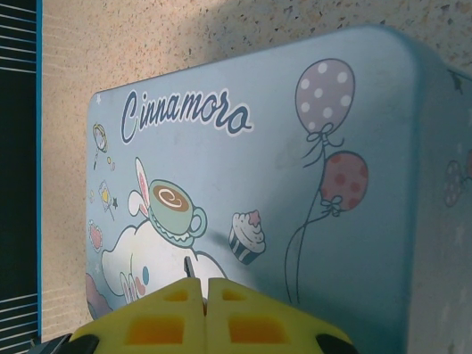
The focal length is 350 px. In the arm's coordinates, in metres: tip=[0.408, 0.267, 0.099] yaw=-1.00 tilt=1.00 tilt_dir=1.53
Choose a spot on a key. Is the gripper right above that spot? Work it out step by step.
Key: at (186, 267)
Spot straight below the gripper: (239, 287)
Error right in the image ≈ -0.025 m
Error up in the image ≈ 0.000 m
Image right, in the arm's axes = (cos(yaw), sin(yaw)) = (cos(-1.00), sin(-1.00)) = (0.540, -0.841)
Image up, in the arm's axes = (-sin(yaw), cos(yaw)) = (0.841, 0.540)
Move = error right × image right + error up × image up = -0.025 × (0.540, -0.841) + 0.000 × (0.841, 0.540) = (-0.014, 0.021) m
New position = tip + move = (0.408, 0.267) + (-0.014, 0.021) = (0.394, 0.288) m
Length of the move = √((-0.014)² + 0.021²) = 0.025 m
Lined up (within 0.02 m)? 0.025 ≥ 0.02, so no
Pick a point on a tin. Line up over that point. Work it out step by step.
Tin: at (298, 181)
Spot straight below the gripper: (239, 287)
Error right in the image ≈ 0.022 m
Error up in the image ≈ 0.030 m
Image right, in the arm's axes = (cos(yaw), sin(yaw)) = (cos(-1.00), sin(-1.00)) = (0.540, -0.841)
Image up, in the arm's axes = (-sin(yaw), cos(yaw)) = (0.841, 0.540)
Move = error right × image right + error up × image up = 0.022 × (0.540, -0.841) + 0.030 × (0.841, 0.540) = (0.037, -0.002) m
New position = tip + move = (0.408, 0.267) + (0.037, -0.002) = (0.445, 0.265) m
Length of the move = √(0.037² + (-0.002)²) = 0.037 m
Lined up before moving (within 0.02 m)? 0.037 ≥ 0.02, so no
